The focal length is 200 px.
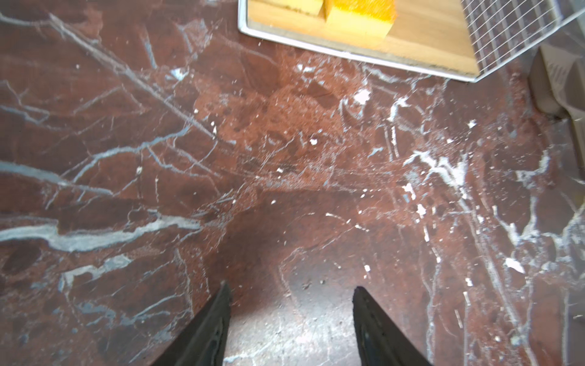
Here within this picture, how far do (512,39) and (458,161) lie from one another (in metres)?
0.143

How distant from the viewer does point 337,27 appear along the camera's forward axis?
0.208m

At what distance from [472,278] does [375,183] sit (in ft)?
0.447

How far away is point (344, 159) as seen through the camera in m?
0.195

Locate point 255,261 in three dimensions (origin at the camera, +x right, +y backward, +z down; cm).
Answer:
(-2.7, -15.5, 5.6)

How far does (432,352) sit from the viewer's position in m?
0.180

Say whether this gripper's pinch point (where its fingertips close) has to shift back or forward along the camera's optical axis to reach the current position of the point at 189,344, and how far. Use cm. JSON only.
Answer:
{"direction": "back", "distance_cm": 3.2}

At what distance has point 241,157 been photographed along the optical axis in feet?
0.553

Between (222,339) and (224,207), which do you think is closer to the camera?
(222,339)

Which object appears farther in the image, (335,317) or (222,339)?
(335,317)

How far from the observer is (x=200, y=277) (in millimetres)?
143

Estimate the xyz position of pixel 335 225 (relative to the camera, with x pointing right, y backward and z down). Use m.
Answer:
(0.038, -0.179, 0.035)

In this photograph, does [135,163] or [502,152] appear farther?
[502,152]

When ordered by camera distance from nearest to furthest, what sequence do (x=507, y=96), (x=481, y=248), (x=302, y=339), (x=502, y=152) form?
1. (x=302, y=339)
2. (x=481, y=248)
3. (x=502, y=152)
4. (x=507, y=96)

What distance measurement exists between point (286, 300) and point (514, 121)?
1.239 ft

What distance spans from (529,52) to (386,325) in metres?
0.507

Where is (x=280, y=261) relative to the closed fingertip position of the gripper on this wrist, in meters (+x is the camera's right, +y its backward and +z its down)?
(-0.008, -0.066, 0.007)

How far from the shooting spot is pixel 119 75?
0.510ft

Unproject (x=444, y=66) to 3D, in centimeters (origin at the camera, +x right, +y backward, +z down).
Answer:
(18.3, -24.6, -12.9)

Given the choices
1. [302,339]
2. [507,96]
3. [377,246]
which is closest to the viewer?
[302,339]

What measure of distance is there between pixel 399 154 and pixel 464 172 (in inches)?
3.57

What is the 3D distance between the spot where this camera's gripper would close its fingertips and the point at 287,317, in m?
0.073

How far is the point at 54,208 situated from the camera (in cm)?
12.9

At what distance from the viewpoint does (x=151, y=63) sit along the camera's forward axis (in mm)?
164

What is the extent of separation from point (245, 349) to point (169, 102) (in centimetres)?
17.9

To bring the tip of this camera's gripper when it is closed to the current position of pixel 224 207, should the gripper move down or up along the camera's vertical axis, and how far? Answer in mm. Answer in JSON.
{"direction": "up", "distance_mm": 32}

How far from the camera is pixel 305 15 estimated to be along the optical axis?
20.0 centimetres
